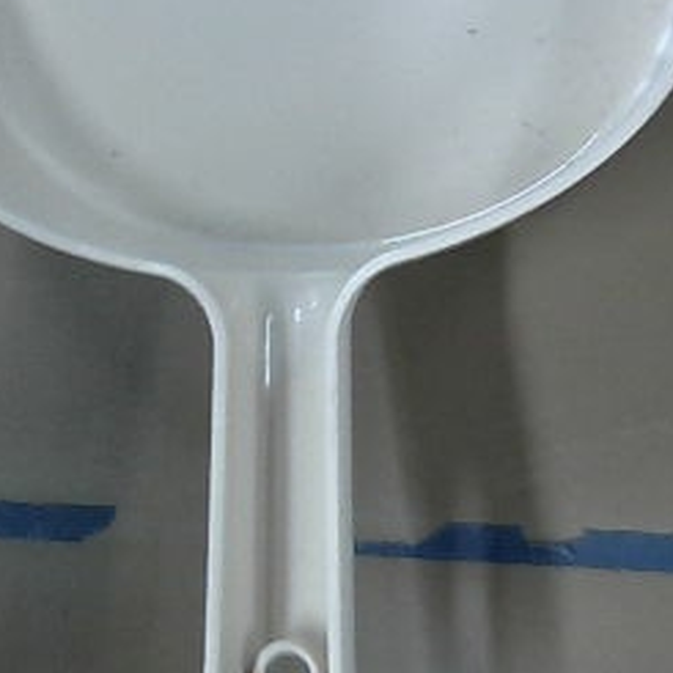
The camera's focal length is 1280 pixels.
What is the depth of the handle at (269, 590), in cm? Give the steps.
Real span ≈ 2.7 cm
Endpoints: (210, 590), (350, 590)
Apparent span = 350 - 210 = 140 px
Distance from the camera = focal length · real span / apparent span = 1280 · 2.7 / 140 = 24.7 cm
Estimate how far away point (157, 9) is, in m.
0.305
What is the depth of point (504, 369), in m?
0.291
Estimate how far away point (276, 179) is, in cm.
29.7
